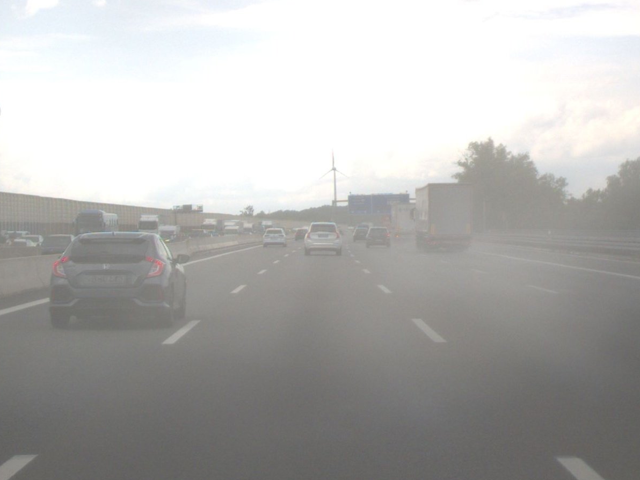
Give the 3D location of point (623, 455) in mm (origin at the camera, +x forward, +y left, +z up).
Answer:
(12183, -2013, -1422)

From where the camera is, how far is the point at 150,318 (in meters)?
25.1

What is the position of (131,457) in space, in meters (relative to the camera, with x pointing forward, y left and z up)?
(11.97, 1.22, -1.41)

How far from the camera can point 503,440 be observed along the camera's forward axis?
12887mm

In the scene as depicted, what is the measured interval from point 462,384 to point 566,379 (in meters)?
1.26

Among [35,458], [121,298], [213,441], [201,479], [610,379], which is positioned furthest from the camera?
[121,298]

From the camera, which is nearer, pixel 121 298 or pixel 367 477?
pixel 367 477

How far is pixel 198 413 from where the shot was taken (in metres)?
14.7

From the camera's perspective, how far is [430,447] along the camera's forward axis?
1247 centimetres

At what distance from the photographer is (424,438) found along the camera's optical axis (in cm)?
1319

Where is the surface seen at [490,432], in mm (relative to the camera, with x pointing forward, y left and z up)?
(13297, -1234, -1384)

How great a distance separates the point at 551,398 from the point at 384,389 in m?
1.62

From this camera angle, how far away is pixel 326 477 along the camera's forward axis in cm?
1103

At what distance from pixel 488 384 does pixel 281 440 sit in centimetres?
492

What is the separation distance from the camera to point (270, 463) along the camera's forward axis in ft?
38.5

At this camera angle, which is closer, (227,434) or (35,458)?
(35,458)

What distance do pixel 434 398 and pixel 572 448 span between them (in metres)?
3.38

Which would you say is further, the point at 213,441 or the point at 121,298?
the point at 121,298

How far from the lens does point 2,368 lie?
1919 centimetres

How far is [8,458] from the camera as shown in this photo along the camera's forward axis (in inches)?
474

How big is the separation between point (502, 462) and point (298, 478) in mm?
1478

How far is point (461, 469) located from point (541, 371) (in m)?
7.70

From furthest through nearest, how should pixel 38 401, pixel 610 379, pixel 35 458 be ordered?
1. pixel 610 379
2. pixel 38 401
3. pixel 35 458
